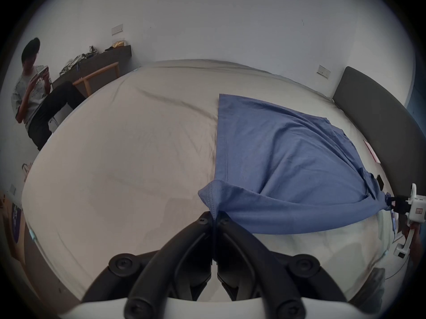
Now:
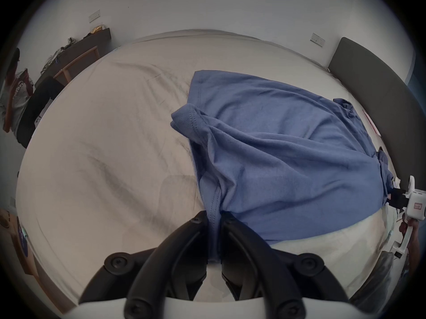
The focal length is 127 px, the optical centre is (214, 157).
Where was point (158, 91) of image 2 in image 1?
[193, 138]
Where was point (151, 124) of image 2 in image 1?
[193, 171]
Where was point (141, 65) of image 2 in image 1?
[170, 101]
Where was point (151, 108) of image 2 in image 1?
[190, 155]
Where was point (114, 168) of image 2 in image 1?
[164, 206]
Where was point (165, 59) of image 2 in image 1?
[192, 98]
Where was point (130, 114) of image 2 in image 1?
[171, 158]
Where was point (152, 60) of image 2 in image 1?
[180, 97]
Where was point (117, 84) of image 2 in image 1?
[149, 119]
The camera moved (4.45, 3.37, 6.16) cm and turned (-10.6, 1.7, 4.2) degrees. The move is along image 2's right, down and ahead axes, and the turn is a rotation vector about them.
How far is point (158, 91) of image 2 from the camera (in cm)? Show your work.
Match in image 1: (193, 138)
Lens distortion: too large to triangulate
Estimated depth ≈ 19.9 cm
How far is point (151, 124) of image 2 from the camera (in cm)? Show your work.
Match in image 1: (193, 171)
Lens distortion: too large to triangulate
Estimated depth ≈ 15.9 cm
